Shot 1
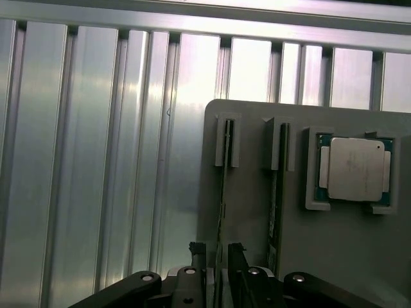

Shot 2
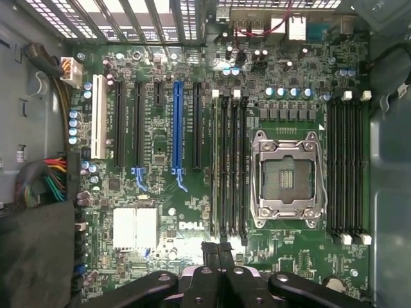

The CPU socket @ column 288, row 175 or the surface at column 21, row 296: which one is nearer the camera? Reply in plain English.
Between the CPU socket @ column 288, row 175 and the surface at column 21, row 296, the one that comes first in depth is the surface at column 21, row 296.
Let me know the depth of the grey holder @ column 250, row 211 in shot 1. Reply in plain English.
The distance from the camera to the grey holder @ column 250, row 211 in shot 1 is 183 mm.
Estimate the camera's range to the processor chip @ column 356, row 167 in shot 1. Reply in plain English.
Measured from the camera, the processor chip @ column 356, row 167 in shot 1 is 172 mm away.
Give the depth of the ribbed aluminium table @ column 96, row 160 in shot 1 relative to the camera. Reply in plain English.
In camera coordinates, the ribbed aluminium table @ column 96, row 160 in shot 1 has a depth of 191 mm.
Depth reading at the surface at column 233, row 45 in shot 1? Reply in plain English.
The estimated depth of the surface at column 233, row 45 in shot 1 from the camera is 195 mm.
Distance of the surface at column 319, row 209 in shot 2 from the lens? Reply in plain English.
Relative to the camera, the surface at column 319, row 209 in shot 2 sits at a depth of 266 mm.
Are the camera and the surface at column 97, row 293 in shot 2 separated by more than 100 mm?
Yes.
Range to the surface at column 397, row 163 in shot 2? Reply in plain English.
The depth of the surface at column 397, row 163 in shot 2 is 237 mm.
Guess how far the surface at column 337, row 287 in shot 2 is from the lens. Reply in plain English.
The surface at column 337, row 287 in shot 2 sits 263 mm from the camera.
